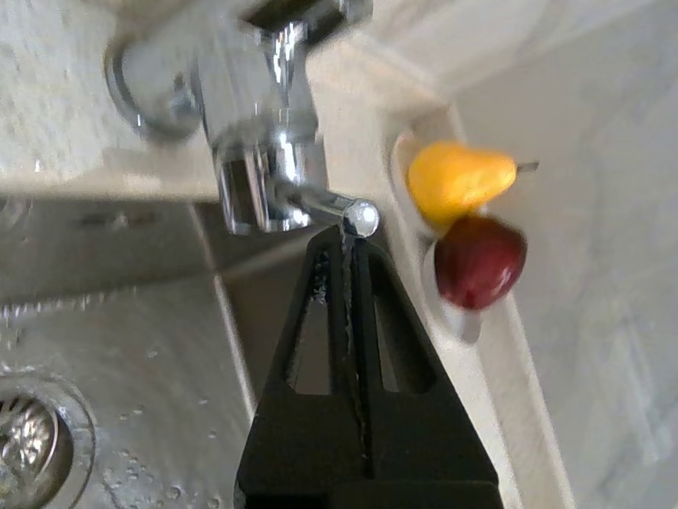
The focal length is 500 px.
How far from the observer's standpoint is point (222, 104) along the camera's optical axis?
206mm

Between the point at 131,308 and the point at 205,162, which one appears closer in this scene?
the point at 205,162

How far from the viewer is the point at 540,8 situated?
1.358 feet

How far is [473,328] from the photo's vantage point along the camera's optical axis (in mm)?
510

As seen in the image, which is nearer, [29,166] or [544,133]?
[29,166]

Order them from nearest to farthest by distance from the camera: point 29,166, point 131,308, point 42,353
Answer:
1. point 29,166
2. point 42,353
3. point 131,308

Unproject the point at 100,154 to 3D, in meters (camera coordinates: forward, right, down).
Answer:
(0.218, -0.109, -0.045)

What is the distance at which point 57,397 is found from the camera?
0.386 m

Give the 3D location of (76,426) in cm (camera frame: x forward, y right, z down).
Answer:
(39.2, -21.9, 14.3)

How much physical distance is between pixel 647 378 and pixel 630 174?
188 millimetres

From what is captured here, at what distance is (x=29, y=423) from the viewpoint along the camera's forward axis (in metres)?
0.367

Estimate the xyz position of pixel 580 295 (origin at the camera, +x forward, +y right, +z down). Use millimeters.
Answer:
(505, 233, 41)

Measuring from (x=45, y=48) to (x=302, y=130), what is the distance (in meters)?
0.121

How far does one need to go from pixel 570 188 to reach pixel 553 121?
67 mm

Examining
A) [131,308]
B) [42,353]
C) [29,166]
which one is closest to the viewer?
[29,166]

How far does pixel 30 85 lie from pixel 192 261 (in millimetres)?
277

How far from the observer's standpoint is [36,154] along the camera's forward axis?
0.631 feet

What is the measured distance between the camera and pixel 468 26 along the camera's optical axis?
1.340 ft

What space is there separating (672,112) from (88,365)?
55.0 centimetres

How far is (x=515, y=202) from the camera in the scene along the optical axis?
0.534 meters

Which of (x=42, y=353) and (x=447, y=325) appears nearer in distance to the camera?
(x=42, y=353)

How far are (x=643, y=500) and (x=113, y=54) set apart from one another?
22.32 inches

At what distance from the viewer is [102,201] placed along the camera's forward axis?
0.232 m
